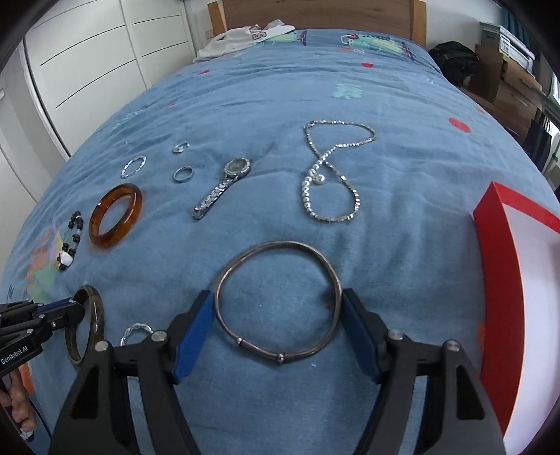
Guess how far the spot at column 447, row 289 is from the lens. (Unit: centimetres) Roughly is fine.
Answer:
9 cm
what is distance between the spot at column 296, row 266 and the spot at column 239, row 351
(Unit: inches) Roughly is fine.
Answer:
2 in
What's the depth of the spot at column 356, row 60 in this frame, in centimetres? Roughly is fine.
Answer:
48 cm
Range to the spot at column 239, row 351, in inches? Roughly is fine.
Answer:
4 in
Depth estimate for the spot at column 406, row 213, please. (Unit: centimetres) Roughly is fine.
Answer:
13 cm
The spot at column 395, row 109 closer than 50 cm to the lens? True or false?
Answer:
true
